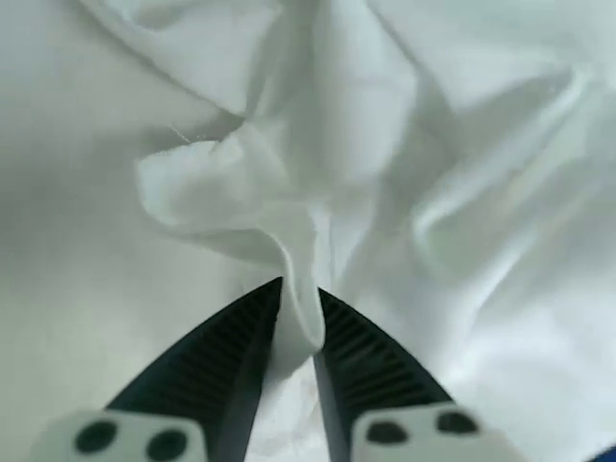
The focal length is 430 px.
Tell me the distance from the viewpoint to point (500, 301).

around 17.0 cm

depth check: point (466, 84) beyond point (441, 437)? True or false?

true

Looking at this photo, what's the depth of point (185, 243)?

around 15.9 cm

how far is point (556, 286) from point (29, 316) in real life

around 20.2 cm

